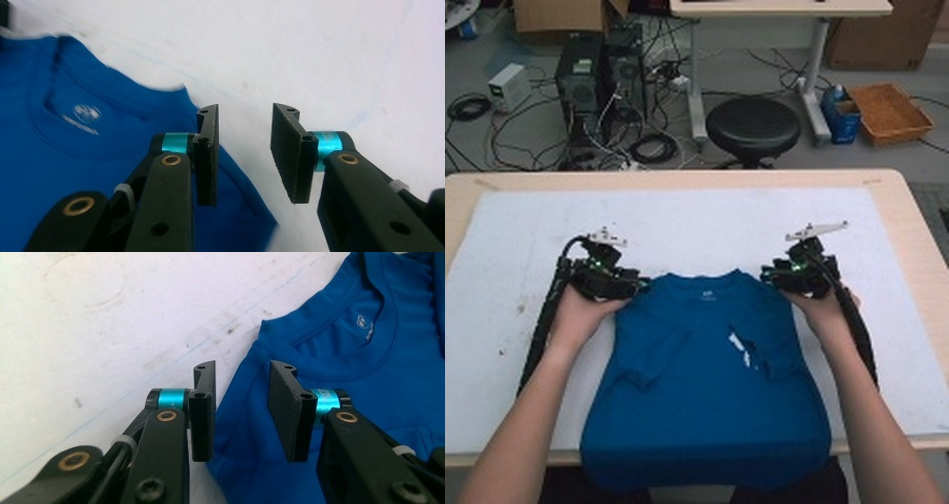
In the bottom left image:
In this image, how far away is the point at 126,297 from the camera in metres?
0.15

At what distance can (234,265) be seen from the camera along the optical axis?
0.579ft

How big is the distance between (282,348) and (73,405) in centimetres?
11.9

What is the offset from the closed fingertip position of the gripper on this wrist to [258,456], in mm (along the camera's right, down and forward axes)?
(8, 37, 1)

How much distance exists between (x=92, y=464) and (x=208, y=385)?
4.2cm

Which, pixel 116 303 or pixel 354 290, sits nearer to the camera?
pixel 116 303

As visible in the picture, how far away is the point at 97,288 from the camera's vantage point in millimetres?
148

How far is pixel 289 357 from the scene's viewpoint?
0.444 feet

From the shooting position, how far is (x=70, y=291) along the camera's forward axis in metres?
0.14

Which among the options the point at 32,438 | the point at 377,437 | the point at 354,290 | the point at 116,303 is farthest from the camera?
the point at 354,290

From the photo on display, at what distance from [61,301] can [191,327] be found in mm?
82

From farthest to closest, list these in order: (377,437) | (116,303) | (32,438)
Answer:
(116,303), (32,438), (377,437)

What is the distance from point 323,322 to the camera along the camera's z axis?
0.511ft

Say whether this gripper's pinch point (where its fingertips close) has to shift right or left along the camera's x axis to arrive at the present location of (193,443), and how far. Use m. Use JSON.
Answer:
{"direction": "left", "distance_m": 0.020}

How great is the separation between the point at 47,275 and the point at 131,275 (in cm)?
5.2

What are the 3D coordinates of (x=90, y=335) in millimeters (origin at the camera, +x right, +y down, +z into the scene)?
(-77, -25, 132)

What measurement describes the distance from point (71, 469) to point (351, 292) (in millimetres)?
200

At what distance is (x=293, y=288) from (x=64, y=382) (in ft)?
0.54

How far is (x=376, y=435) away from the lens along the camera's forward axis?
0.209 feet

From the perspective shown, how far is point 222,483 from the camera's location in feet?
0.35

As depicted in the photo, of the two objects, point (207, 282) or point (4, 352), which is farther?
point (207, 282)

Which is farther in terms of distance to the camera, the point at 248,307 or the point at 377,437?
the point at 248,307

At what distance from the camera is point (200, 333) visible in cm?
14.4

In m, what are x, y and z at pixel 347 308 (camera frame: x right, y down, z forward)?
(0.090, -0.051, 0.165)

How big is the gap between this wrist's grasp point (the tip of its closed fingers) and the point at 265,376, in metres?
0.02

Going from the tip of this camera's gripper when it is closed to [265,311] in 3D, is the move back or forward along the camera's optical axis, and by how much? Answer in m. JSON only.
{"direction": "forward", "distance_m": 0.048}

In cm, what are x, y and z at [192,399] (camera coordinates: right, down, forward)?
(-1.0, 0.7, 7.3)
